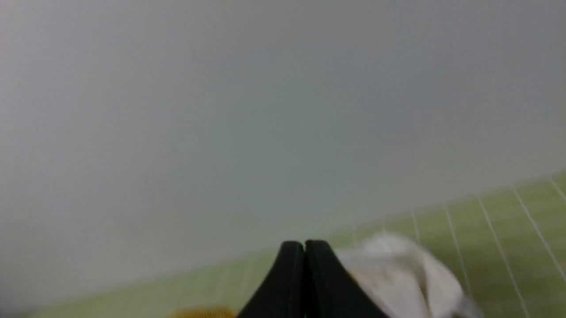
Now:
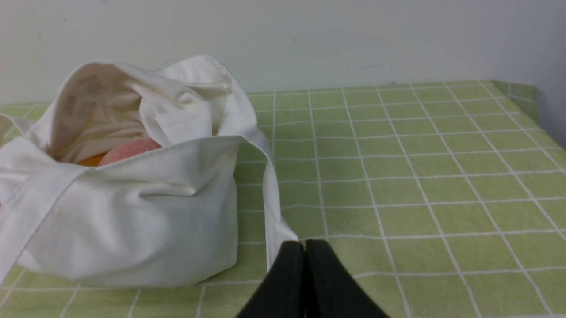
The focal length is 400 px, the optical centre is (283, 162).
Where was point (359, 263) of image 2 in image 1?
out of view
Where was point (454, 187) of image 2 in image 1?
out of view
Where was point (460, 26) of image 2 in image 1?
out of view
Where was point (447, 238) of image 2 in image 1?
out of view
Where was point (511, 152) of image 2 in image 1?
out of view
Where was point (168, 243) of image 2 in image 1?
out of view
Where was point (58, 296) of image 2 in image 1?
out of view
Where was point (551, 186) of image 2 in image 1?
out of view
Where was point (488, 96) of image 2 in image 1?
out of view
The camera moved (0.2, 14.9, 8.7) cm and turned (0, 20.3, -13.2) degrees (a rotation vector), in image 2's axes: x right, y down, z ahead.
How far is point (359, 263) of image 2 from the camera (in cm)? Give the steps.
Same point in image 1: out of view, so can't triangulate
Depth by eye: about 32.1 cm
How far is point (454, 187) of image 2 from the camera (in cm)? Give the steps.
Same point in image 1: out of view, so can't triangulate
Depth by eye: about 40.1 cm
